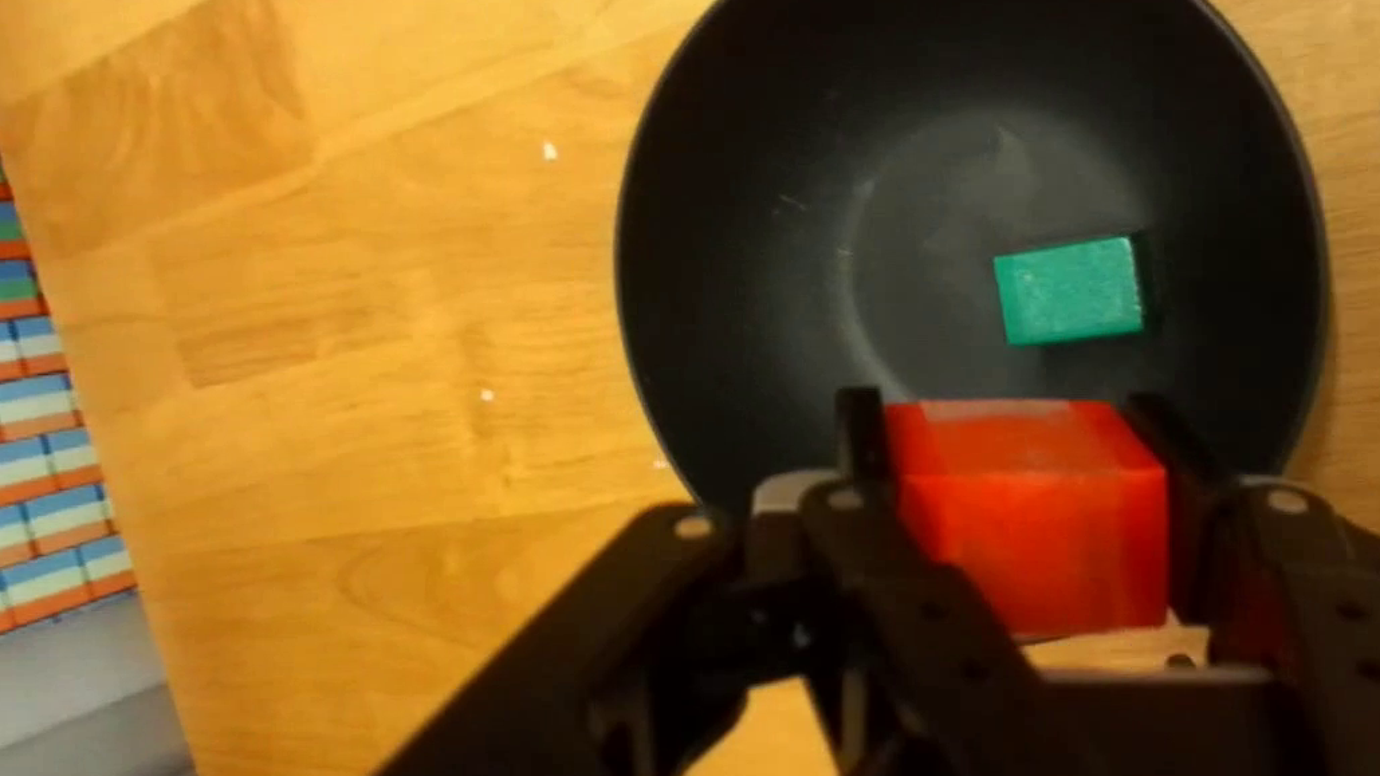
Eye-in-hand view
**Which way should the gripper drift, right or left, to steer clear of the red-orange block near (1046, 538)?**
Left

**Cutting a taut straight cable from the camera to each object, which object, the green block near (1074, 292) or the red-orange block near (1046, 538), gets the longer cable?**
The green block

